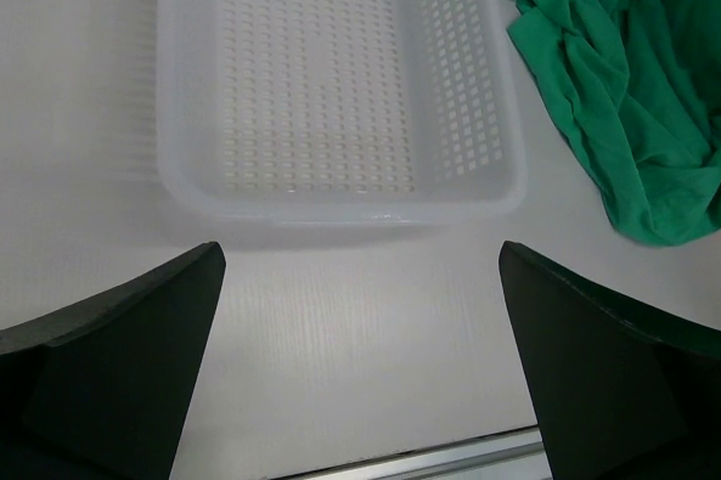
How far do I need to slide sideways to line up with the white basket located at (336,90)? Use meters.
Approximately 0.026 m to the left.
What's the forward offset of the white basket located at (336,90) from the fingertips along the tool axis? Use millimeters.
Something like 273 mm.
